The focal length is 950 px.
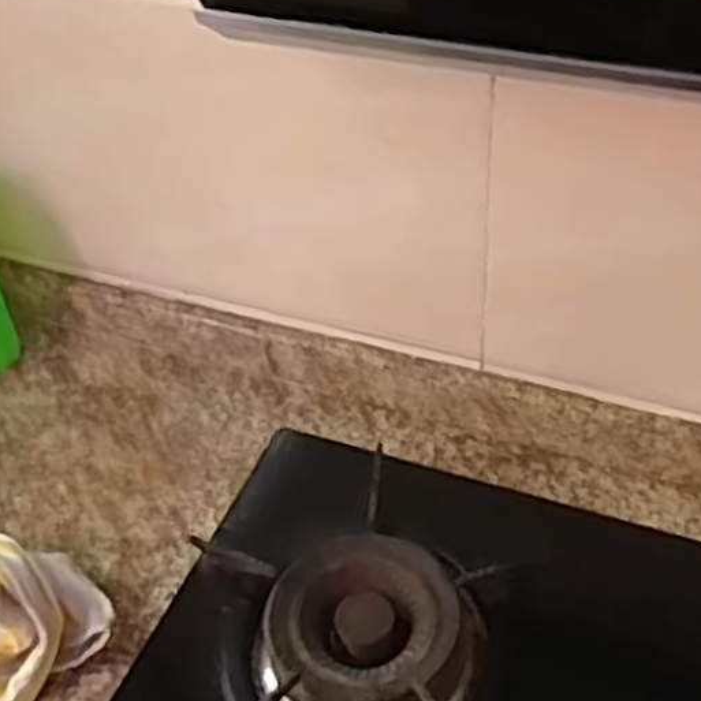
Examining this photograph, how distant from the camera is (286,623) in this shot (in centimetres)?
67.9

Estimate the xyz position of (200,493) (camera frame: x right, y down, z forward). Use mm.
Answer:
(-133, 127, 835)

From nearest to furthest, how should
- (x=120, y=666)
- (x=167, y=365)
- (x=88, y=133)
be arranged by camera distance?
1. (x=120, y=666)
2. (x=88, y=133)
3. (x=167, y=365)

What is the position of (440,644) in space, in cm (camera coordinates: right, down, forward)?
(6.4, 20.8, 66.0)

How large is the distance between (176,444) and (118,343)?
0.16m

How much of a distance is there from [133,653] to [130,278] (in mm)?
388

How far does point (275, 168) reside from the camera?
83.1 cm

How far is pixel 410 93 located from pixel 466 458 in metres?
0.33

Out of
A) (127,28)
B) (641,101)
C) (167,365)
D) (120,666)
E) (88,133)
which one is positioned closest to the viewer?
(641,101)

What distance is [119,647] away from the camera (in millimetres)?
728

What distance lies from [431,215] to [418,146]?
61mm

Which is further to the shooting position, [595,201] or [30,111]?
[30,111]

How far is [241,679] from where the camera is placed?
0.68 m

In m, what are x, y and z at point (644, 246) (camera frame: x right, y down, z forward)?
(0.226, -0.079, 0.736)

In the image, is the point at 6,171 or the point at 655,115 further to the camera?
the point at 6,171

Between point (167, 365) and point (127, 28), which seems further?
point (167, 365)

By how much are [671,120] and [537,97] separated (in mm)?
94

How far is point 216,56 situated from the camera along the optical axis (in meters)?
0.77

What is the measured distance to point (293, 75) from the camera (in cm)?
75.7

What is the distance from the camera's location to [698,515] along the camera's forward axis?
2.593ft

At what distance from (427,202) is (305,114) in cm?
12.2

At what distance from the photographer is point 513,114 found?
67.0 cm

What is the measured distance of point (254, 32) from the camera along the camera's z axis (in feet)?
2.01
